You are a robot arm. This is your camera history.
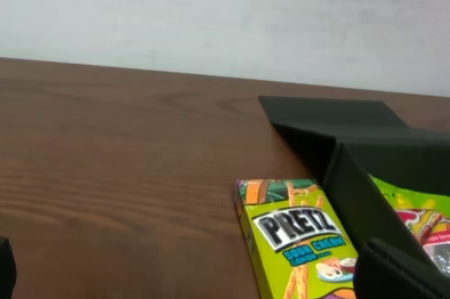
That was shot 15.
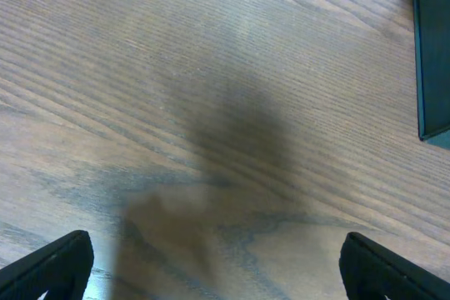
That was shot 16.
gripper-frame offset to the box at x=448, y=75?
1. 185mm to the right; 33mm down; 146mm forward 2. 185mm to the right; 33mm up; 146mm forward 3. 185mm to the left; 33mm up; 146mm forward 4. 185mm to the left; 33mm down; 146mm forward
2. 185mm to the right; 33mm up; 146mm forward
